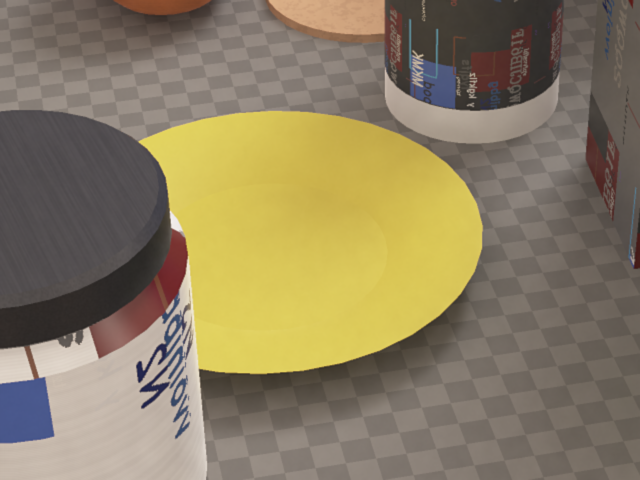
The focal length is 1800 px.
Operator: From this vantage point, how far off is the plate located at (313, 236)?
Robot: 63.9 cm
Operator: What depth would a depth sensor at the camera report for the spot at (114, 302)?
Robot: 39.4 cm
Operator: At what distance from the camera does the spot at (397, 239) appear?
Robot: 63.3 cm
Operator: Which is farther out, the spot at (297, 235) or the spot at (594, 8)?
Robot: the spot at (594, 8)
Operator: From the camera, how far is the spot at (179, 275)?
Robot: 41.5 cm
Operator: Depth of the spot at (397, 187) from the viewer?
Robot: 65.0 cm
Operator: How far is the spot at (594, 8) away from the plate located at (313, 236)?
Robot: 20.0 cm
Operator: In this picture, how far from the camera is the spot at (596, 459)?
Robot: 55.2 cm
